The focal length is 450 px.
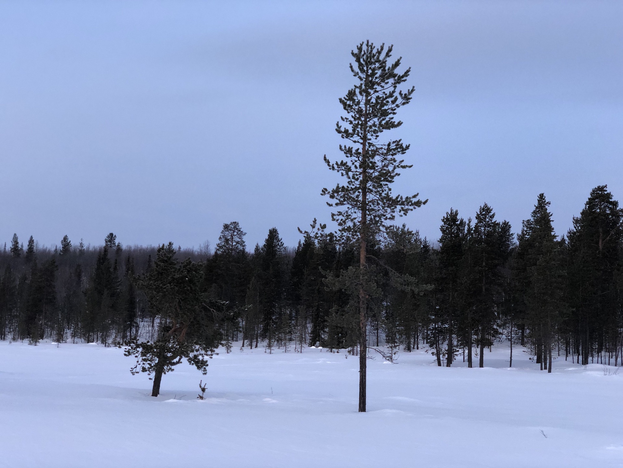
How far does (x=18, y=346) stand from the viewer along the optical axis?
63938 millimetres

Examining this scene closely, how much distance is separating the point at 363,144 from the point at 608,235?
51989 millimetres

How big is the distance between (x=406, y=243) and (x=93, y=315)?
73.9 meters

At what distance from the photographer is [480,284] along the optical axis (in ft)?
145

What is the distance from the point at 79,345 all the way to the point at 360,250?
65.4 metres

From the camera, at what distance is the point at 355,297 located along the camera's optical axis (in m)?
19.3

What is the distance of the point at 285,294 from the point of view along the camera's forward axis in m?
79.6

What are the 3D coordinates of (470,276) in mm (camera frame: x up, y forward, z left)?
(-4141, 43750, -15500)

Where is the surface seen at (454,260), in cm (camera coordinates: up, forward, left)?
(-270, 4619, -1472)

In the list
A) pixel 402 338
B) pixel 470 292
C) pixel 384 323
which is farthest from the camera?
pixel 402 338

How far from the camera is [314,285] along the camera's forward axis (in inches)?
2650

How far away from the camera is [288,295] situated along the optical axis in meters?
79.1

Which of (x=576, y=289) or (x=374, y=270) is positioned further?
(x=576, y=289)

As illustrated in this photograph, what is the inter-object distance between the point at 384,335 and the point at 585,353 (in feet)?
106

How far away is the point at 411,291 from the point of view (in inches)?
2331

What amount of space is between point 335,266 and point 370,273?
46642mm

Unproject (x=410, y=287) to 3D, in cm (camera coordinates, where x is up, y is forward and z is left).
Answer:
(-221, 1850, -410)

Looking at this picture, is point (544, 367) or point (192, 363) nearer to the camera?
point (192, 363)

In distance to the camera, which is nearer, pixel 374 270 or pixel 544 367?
pixel 374 270

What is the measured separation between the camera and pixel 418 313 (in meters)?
59.4

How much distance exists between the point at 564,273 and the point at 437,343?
13845 mm

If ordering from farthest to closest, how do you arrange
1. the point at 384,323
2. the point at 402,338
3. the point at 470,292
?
the point at 402,338 → the point at 470,292 → the point at 384,323

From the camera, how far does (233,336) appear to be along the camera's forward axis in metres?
75.2
